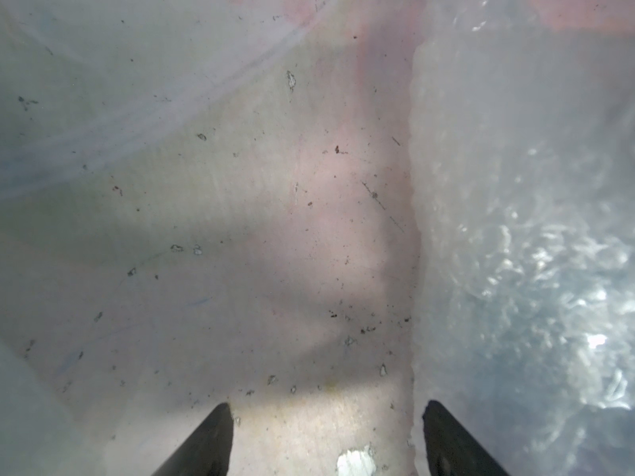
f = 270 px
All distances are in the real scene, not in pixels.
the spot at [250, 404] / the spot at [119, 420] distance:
5.5 centimetres
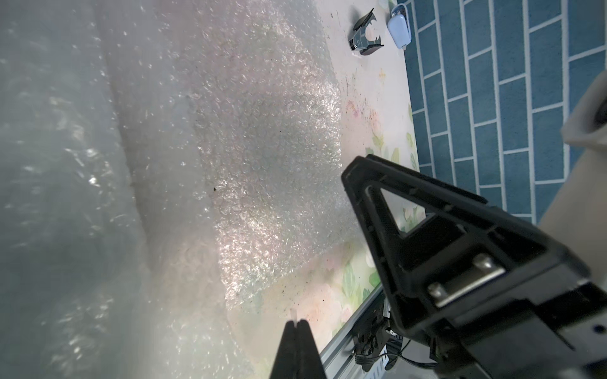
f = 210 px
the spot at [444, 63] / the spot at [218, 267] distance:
58.8 centimetres
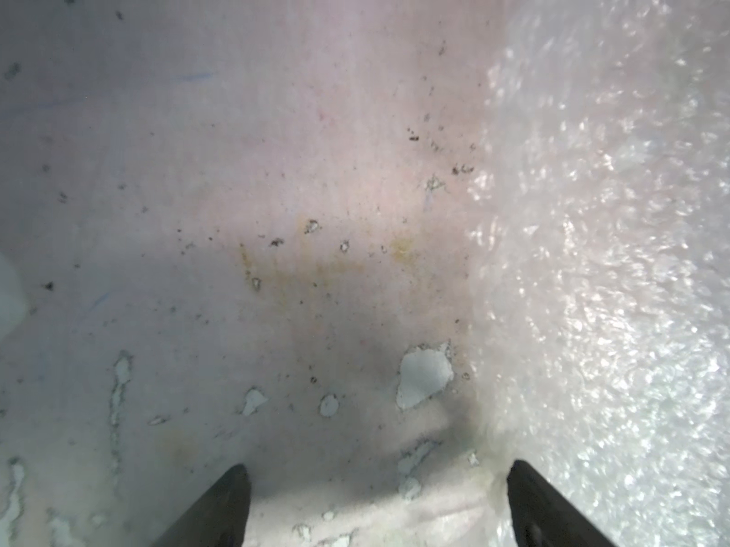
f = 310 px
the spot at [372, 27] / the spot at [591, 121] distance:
7.1 centimetres
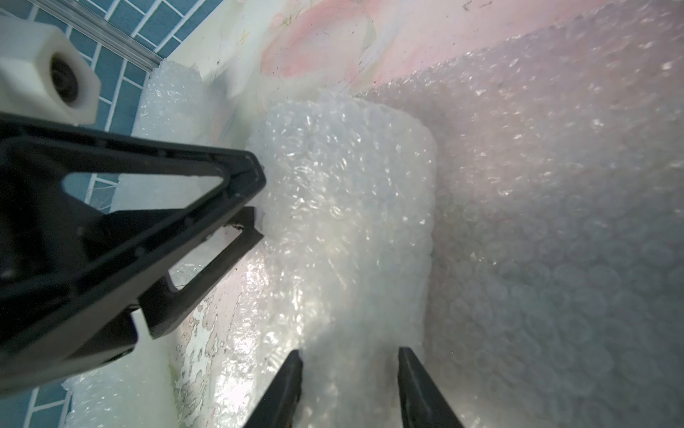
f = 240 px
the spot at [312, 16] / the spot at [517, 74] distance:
22.0 centimetres
